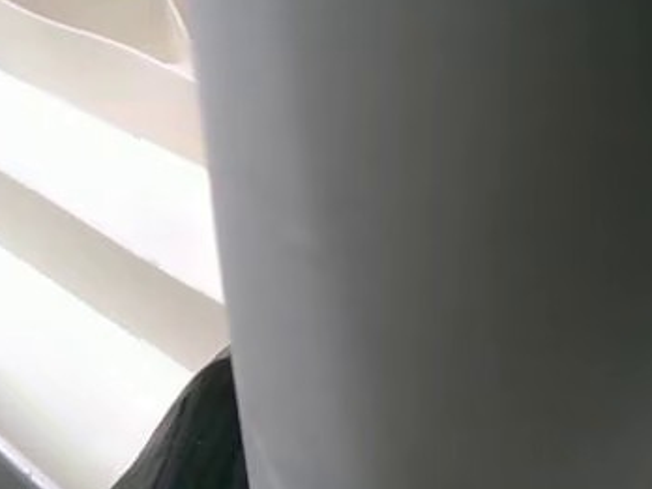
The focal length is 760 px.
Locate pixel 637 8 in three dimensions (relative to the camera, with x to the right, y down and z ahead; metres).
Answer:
(0.017, -0.013, 0.041)

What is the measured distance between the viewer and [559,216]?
48 millimetres

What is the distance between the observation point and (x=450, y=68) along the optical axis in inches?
1.80

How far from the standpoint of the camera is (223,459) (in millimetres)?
63

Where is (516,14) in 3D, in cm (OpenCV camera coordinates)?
(1.1, -1.3, 4.3)

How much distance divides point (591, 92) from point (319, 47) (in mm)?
17

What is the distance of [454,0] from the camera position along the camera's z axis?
0.04m

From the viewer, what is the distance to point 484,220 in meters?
0.05

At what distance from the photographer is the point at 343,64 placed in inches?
1.91

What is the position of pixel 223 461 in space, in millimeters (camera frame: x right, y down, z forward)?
(-8, 18, 63)

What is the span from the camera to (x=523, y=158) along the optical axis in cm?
4.7

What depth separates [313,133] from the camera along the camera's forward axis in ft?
0.17

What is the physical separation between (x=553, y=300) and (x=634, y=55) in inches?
0.66

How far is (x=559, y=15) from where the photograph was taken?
43mm
